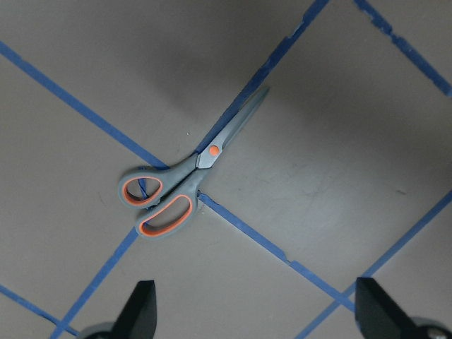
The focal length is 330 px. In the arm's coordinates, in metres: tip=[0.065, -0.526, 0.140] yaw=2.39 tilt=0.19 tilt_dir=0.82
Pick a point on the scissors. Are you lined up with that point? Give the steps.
Scissors: at (176, 183)
Going straight down, the gripper lands at: (241, 185)
Gap right in the picture ~ -0.058 m
Gap up in the picture ~ 0.003 m
Picture right, in the arm's axes = (cos(yaw), sin(yaw)) = (cos(2.39), sin(2.39)) = (-0.731, 0.683)
Picture up, in the arm's axes = (-sin(yaw), cos(yaw)) = (-0.683, -0.731)
Move = gap right * picture right + gap up * picture up = -0.058 * (-0.731, 0.683) + 0.003 * (-0.683, -0.731) = (0.040, -0.042) m
New position = tip + move = (0.065, -0.526) + (0.040, -0.042) = (0.105, -0.568) m
Length of the move = sqrt(0.040**2 + (-0.042)**2) = 0.058 m
Lined up (within 0.02 m)? 0.058 >= 0.02, so no
